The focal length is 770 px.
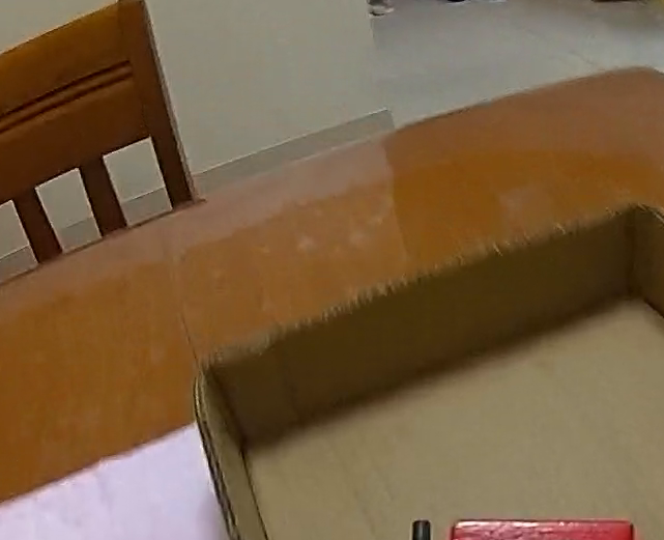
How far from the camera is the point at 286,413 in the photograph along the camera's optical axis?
1.259 feet

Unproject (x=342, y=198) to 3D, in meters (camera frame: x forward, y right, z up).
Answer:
(0.588, 0.007, 0.054)

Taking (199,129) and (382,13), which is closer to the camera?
(199,129)

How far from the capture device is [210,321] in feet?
1.64

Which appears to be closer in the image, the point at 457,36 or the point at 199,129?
the point at 199,129

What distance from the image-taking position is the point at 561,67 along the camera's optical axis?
2540 mm

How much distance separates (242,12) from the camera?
2.00 m

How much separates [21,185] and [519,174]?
0.53 m

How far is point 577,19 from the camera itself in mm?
2930

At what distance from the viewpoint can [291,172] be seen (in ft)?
2.09

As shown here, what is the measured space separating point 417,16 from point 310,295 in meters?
2.94

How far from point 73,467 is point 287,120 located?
1.87m

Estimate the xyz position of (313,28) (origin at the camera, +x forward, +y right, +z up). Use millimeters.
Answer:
(2085, -73, 671)

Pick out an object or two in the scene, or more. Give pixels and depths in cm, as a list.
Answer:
- glossy table [410,186]: 58.2 cm

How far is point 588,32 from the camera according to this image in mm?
2774

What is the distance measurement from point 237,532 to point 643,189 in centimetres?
39.2

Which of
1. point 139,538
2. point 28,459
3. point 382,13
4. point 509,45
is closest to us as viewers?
point 139,538

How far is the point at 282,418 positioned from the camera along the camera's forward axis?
1.263 ft
